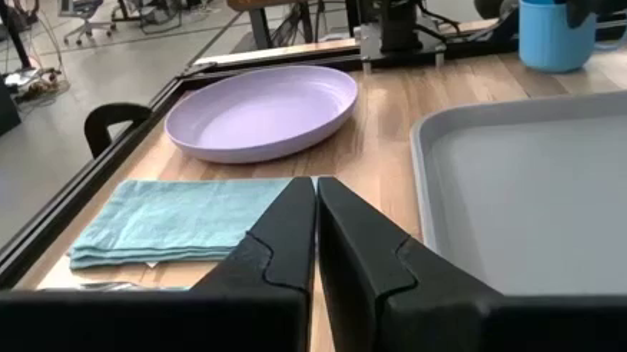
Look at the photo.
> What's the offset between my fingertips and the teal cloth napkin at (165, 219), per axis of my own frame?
left 12.1 centimeters, down 18.9 centimeters, forward 29.5 centimeters
